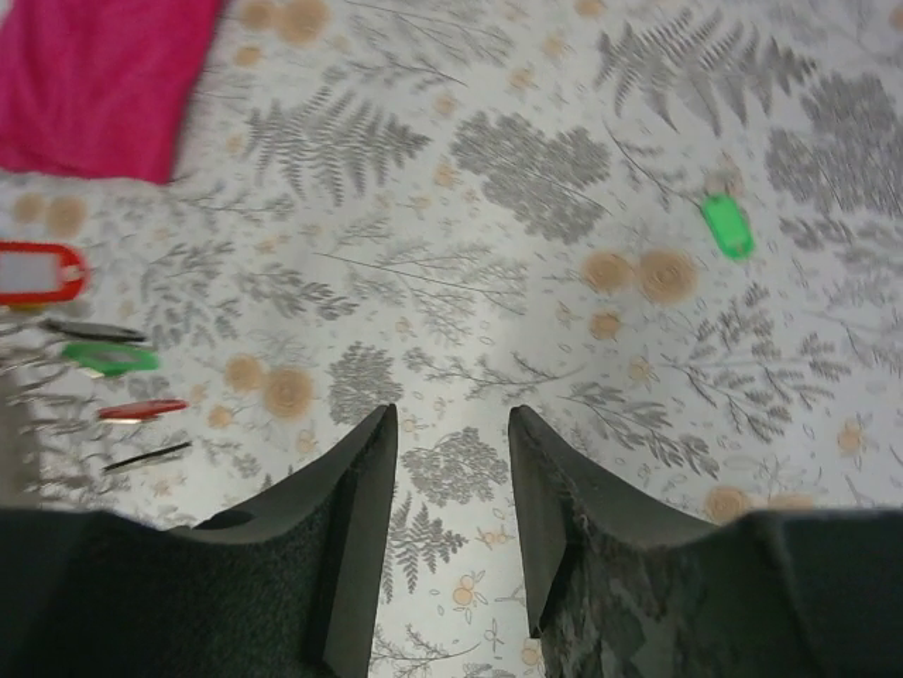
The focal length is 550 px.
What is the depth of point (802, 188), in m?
0.379
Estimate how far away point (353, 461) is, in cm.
10.1
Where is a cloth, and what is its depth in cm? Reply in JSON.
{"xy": [99, 74], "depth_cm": 46.4}
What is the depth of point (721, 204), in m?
0.383
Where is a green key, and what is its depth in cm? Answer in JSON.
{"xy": [725, 219], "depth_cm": 38.0}
